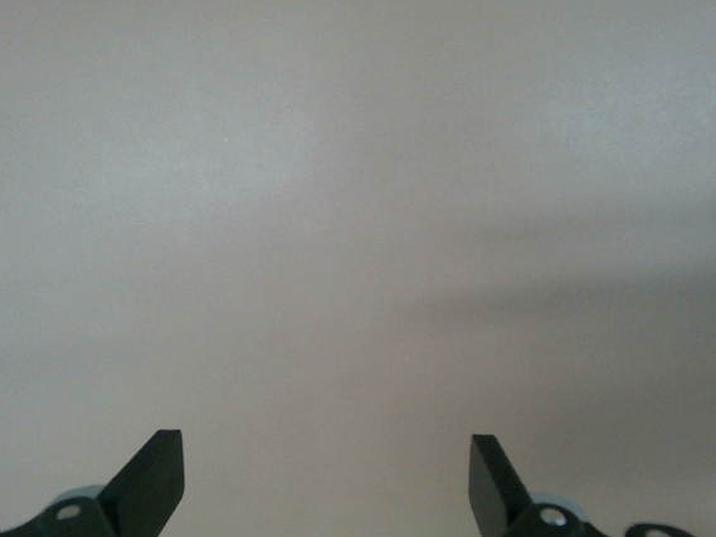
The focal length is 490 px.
I'd like the distance from the camera to the spot at pixel (190, 492). Measure in m. Answer in a sentence.

Along the camera's viewing axis, the spot at pixel (190, 492) is 0.655 meters out.

Taking 0.3 meters as the threshold, is the spot at pixel (208, 307) beyond it from the camera? Yes or no?

yes

the camera and the spot at pixel (330, 308) less than 0.27 meters apart? Yes or no?

no

